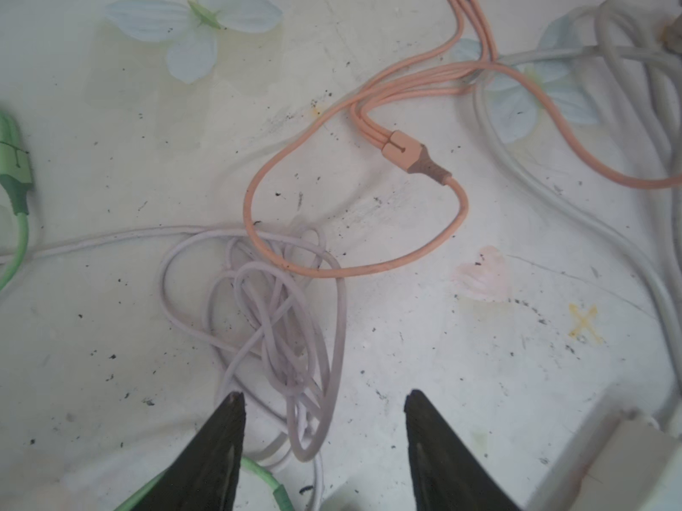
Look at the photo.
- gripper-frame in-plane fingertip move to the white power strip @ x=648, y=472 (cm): right: 15.9 and down: 6.9
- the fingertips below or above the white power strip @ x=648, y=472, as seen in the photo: above
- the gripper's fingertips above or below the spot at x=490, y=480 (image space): above
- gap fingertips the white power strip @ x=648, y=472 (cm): 17.4
